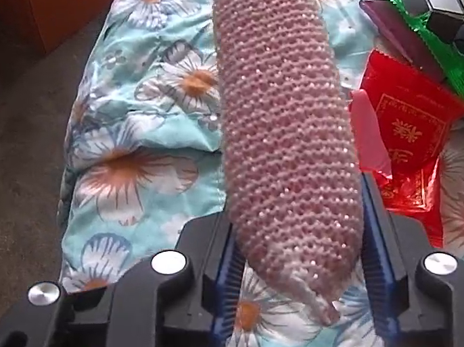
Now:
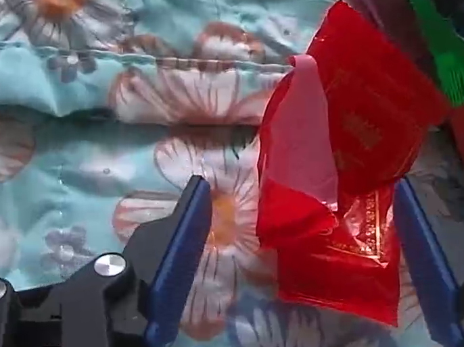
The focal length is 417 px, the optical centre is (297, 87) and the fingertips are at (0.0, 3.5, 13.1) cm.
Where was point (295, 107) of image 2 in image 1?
[356, 124]
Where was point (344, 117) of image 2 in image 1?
[393, 125]
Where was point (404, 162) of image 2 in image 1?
[436, 147]
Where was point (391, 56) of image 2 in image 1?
[416, 79]
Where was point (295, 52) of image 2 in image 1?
[353, 89]
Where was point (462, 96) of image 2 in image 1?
out of view
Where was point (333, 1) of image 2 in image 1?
[371, 51]
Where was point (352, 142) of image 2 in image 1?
[401, 140]
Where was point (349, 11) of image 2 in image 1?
[381, 56]
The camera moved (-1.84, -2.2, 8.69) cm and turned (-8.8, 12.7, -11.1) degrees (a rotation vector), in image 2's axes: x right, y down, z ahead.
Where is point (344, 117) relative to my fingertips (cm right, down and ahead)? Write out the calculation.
Match in image 1: (393, 125)
Lens distortion: small
Corrected for the turn = (393, 125) rotated by (8.8, -12.7, 11.1) degrees = (296, 69)
Shift in x = 296 - 344 = -48 px
Pixels from centre = 296 - 297 = -1 px
Depth = (focal length · move right - pixels from centre · move ahead) / shift = (417 · (-1.84) - (-1) · 8.69) / (-48) = (-767.28 - (-8.69)) / (-48) = -758.59 / (-48) = 15.8 cm
Right of the camera = (x - centre x) · depth / focal length = (344 - 297) · 15.8 / 417 = 1.8 cm
Down from the camera = (y - centre y) · depth / focal length = (117 - 87) · 15.8 / 417 = 1.1 cm
Offset = (right, down, depth) - fingertips = (1.8, 1.1, 15.8) - (0.0, 3.5, 13.1) = (1.8, -2.4, 2.7) cm
If I closed now, would that point be between the fingertips? no
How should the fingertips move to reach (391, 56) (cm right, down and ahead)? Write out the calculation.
Match in image 1: (416, 79)
Lens distortion: small
Corrected for the turn = (416, 79) rotated by (8.8, -12.7, 11.1) degrees = (327, 30)
Shift in x = 327 - 391 = -64 px
Pixels from centre = 327 - 297 = 30 px
Depth = (focal length · move right - pixels from centre · move ahead) / shift = (417 · (-1.84) - 30 · 8.69) / (-64) = (-767.28 - 260.7) / (-64) = -1027.98 / (-64) = 16.1 cm
Right of the camera = (x - centre x) · depth / focal length = (391 - 297) · 16.1 / 417 = 3.6 cm
Down from the camera = (y - centre y) · depth / focal length = (56 - 87) · 16.1 / 417 = -1.2 cm
Offset = (right, down, depth) - fingertips = (3.6, -1.2, 16.1) - (0.0, 3.5, 13.1) = (3.6, -4.7, 3.0) cm
If I closed now, would that point be between the fingertips? no
